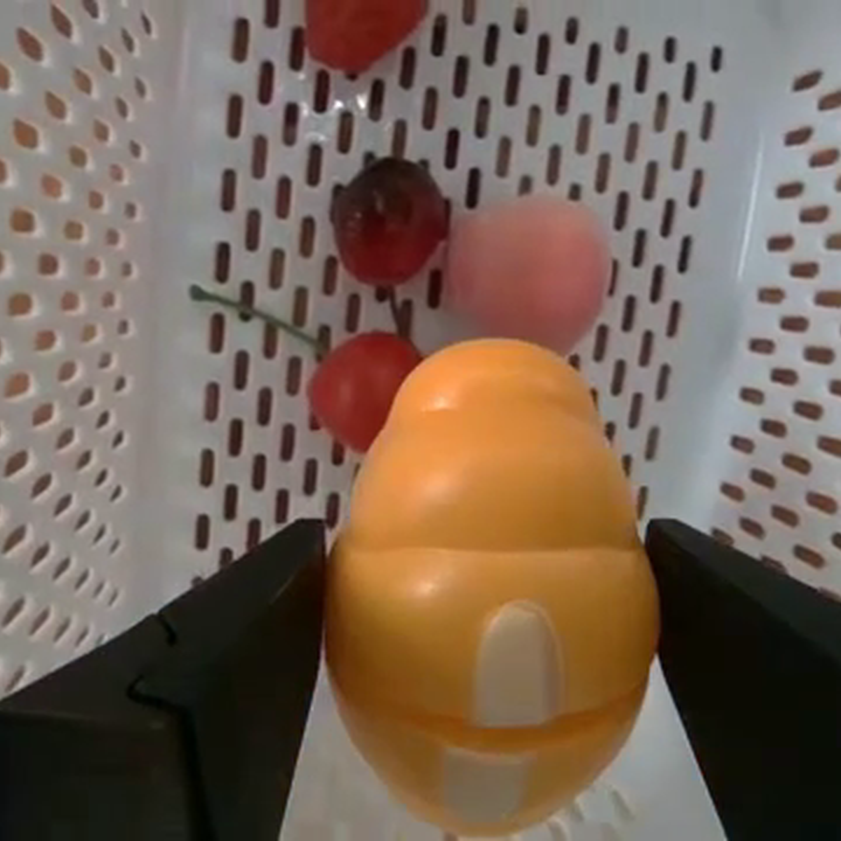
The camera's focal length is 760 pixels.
1. Starting from the centre of the picture, which direction leads away from the tupperware, right or left?
left
2. If I crop the image to keep only what lies right of the gripper, will the tupperware still be in the crop?
yes
3. Suppose the photo is turned upside down. Does the orange toy fruit near (482, 573) end up nearer the bottom than the tupperware?
no
4. Using a heat-style depth colormap where near is light and far is dark, would the tupperware or the orange toy fruit near (482, 573) be the lighter patch? Answer the orange toy fruit near (482, 573) or the tupperware.
the orange toy fruit
